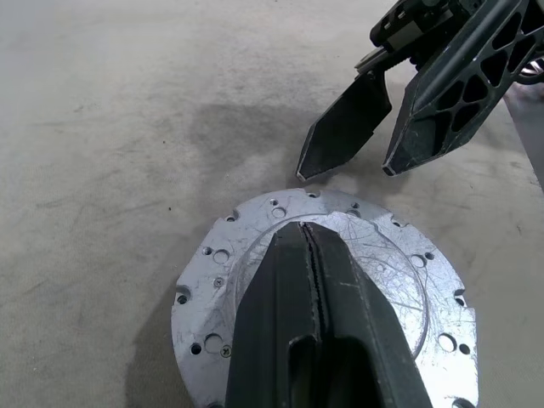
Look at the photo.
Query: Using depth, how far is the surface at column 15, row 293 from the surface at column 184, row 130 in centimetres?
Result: 11.9
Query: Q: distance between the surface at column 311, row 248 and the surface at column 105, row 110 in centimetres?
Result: 18.4
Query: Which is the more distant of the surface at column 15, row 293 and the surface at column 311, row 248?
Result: surface at column 15, row 293
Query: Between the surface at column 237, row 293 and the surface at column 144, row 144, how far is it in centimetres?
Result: 12.5
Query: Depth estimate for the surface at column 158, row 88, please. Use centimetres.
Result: 22.9
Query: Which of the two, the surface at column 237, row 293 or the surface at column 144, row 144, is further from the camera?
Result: surface at column 144, row 144
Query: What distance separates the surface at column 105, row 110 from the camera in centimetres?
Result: 20.9
